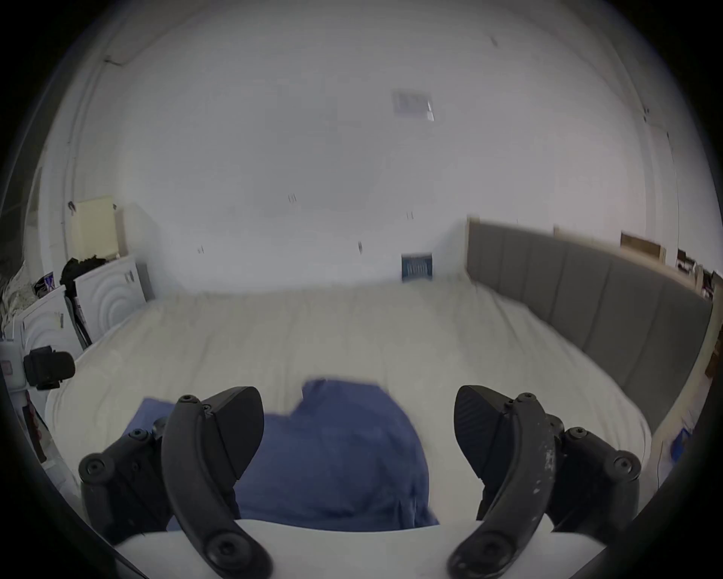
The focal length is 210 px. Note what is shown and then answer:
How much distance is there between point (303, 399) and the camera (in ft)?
1.313

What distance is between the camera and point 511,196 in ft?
3.449

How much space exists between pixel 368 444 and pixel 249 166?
1.291 metres

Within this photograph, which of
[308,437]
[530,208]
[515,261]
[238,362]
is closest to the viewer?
[308,437]

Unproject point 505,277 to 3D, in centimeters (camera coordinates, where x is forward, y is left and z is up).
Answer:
(73.1, -57.3, 5.1)

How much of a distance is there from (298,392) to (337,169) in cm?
101.3

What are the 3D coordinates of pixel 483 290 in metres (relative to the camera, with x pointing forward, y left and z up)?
(0.836, -0.531, -0.003)

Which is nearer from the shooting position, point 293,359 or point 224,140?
point 293,359

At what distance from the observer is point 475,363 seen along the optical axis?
0.459 meters

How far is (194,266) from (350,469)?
1424 mm

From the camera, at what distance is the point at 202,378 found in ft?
1.410

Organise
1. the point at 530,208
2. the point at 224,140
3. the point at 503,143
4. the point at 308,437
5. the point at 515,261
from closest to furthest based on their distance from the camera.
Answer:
1. the point at 308,437
2. the point at 515,261
3. the point at 224,140
4. the point at 503,143
5. the point at 530,208

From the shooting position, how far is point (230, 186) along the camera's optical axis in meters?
0.965

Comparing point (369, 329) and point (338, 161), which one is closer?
point (369, 329)

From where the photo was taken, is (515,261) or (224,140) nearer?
(515,261)

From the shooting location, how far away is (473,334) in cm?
56.5

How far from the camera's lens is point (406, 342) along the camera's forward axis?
584 mm

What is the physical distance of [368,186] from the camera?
102.5 cm

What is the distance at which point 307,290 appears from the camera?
107.0 cm

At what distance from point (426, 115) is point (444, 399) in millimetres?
1297

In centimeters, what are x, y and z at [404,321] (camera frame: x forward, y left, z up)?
(69.6, -14.1, -10.3)

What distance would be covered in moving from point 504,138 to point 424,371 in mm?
1430

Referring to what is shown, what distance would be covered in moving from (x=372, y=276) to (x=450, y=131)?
962mm
